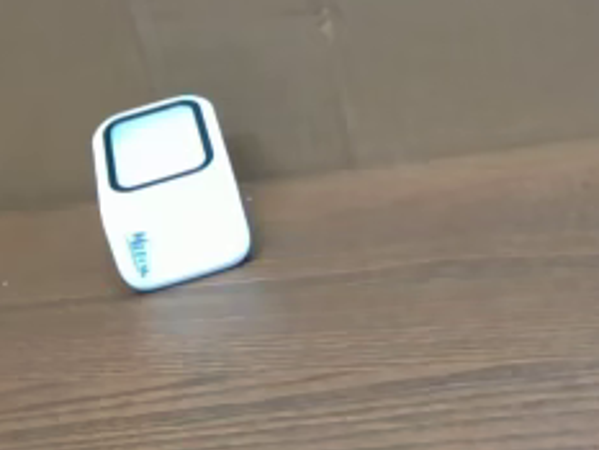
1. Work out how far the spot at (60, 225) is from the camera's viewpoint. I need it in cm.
Somewhere near 69.4 centimeters.
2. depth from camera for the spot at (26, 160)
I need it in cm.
The spot at (26, 160) sits about 73.6 centimeters away.
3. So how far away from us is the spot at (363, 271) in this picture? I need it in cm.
Close to 51.2 centimeters.
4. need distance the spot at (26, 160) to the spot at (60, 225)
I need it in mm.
~83 millimeters
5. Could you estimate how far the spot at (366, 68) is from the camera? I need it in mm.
Around 619 millimeters.
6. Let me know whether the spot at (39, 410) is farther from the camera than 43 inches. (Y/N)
N
